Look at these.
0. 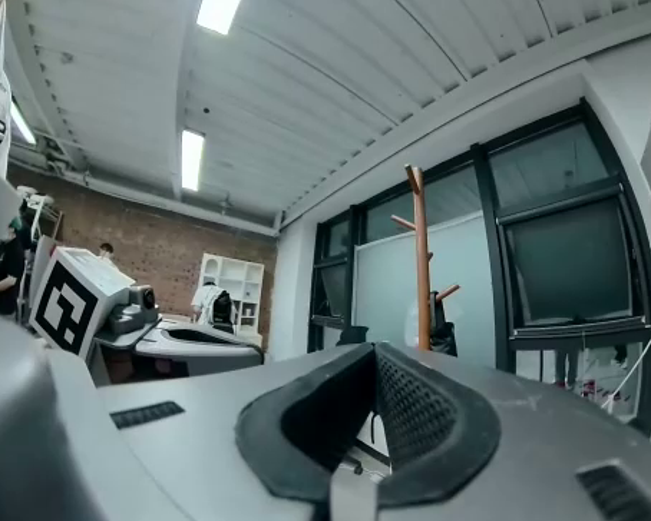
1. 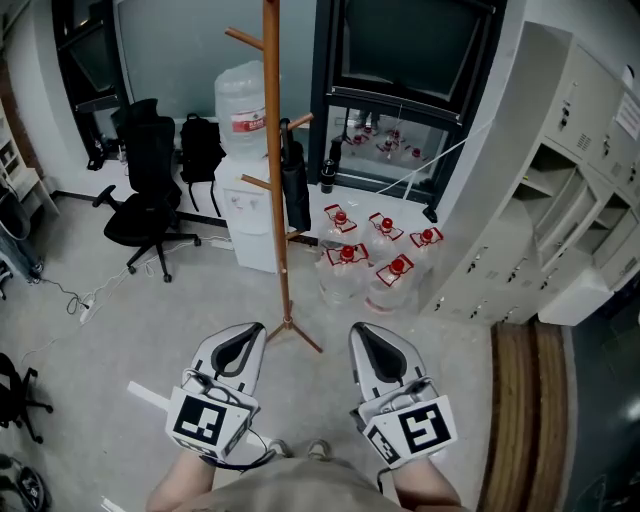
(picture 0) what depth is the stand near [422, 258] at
1.8 feet
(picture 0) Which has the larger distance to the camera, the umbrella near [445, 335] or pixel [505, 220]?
pixel [505, 220]
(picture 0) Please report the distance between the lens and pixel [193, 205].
12.1 feet
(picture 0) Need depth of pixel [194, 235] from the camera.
12.3 feet
